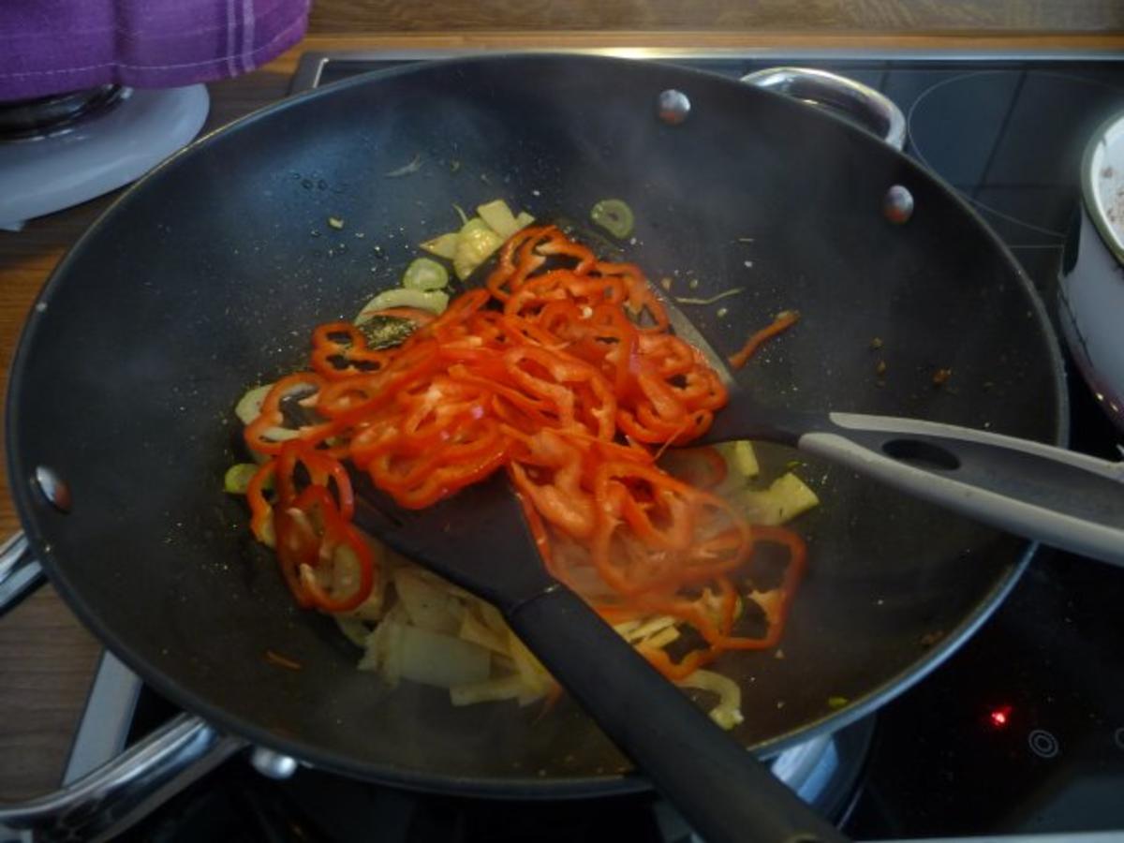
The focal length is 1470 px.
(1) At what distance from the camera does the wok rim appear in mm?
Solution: 404
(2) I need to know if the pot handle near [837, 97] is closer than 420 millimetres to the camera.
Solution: Nope.
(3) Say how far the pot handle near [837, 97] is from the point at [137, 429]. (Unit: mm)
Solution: 330
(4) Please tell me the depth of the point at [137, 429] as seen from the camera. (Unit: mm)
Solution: 522
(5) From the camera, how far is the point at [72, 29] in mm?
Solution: 615
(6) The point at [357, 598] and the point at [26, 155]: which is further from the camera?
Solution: point at [26, 155]
